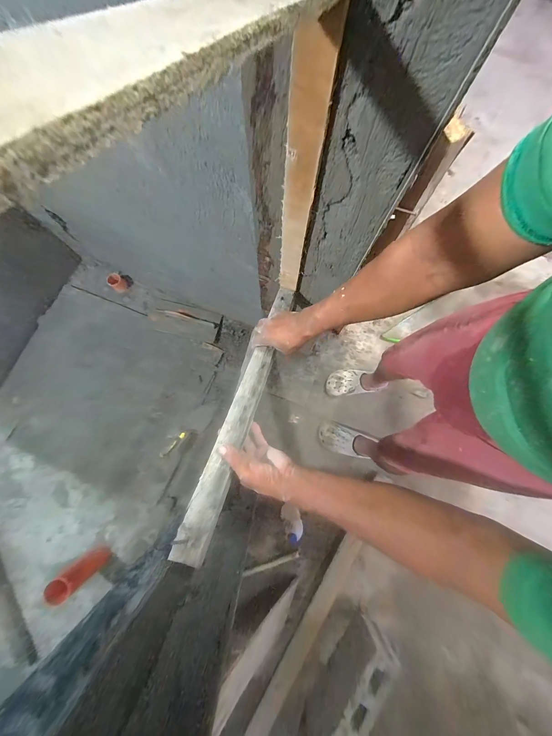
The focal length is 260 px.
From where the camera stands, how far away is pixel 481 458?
1.708ft

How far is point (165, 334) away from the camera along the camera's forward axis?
4.067ft

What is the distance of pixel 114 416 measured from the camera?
122.0 centimetres

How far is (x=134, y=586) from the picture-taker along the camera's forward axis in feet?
1.035

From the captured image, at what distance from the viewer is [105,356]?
1.242 meters

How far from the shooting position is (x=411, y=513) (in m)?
0.337

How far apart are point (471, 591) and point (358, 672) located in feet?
4.054

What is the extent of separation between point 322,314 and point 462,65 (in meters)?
0.277

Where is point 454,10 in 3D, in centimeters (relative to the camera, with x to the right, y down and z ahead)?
(13.1, -26.3, 19.5)

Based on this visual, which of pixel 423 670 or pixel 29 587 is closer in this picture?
pixel 29 587

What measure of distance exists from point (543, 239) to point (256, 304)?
3.040ft

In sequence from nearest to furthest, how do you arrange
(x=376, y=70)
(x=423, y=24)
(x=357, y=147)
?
1. (x=423, y=24)
2. (x=376, y=70)
3. (x=357, y=147)

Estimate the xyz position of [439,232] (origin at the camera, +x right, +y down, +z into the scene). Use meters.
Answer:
(0.166, -0.138, 0.269)

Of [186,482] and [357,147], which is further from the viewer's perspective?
[186,482]

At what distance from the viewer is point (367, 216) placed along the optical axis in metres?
0.389

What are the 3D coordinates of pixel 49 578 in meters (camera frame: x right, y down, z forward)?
(-0.954, 0.886, 1.117)

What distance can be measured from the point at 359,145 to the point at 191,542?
1.821 ft

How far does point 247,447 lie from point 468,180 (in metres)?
2.185

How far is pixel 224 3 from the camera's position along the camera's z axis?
0.404 feet

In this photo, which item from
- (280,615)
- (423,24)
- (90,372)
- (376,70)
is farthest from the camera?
(90,372)

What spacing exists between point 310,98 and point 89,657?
570 millimetres

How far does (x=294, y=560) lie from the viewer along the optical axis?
1.141 meters

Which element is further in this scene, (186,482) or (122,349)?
(122,349)
